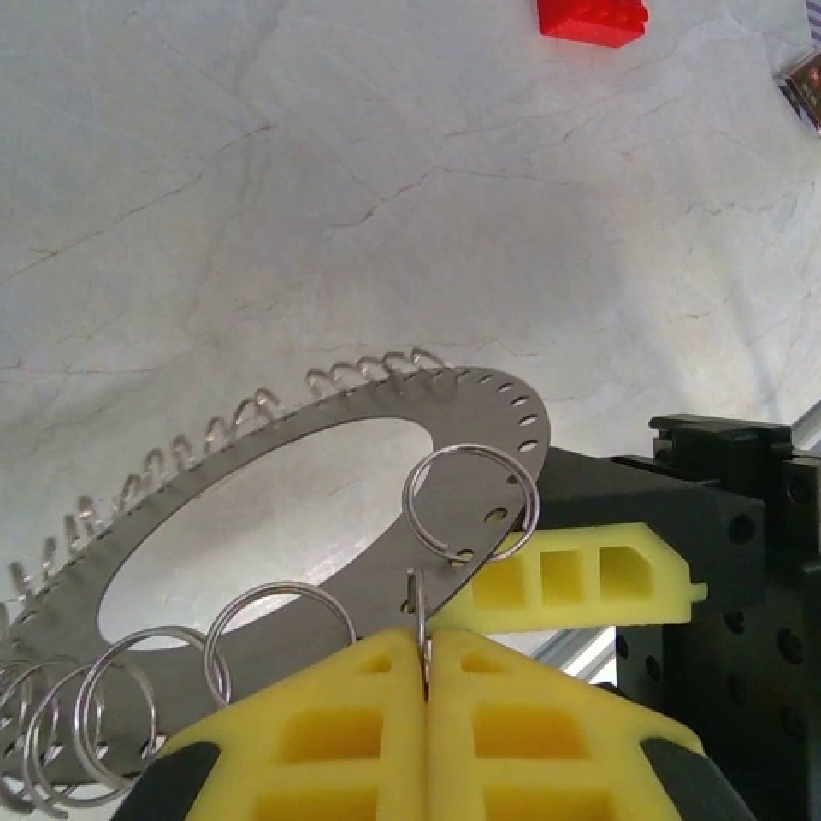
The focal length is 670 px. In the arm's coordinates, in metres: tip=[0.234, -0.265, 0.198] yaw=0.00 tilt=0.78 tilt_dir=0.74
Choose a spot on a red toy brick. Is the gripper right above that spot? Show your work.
Red toy brick: at (611, 24)
Where the gripper would land: (131, 531)
Gap right in the picture ≈ 0.230 m
Gap up in the picture ≈ 0.250 m
Picture right, in the arm's axes = (cos(yaw), sin(yaw)) = (cos(0.00), sin(0.00)) = (1.000, 0.000)
Picture up, in the arm's axes = (-sin(yaw), cos(yaw)) = (0.000, 1.000)
Move = gap right × picture right + gap up × picture up = 0.230 × (1.000, 0.000) + 0.250 × (0.000, 1.000) = (0.230, 0.250) m
New position = tip + move = (0.234, -0.265) + (0.230, 0.250) = (0.464, -0.015) m
Distance to move = √(0.230² + 0.250²) = 0.340 m
Lined up (within 0.02 m)? 0.340 ≥ 0.02, so no
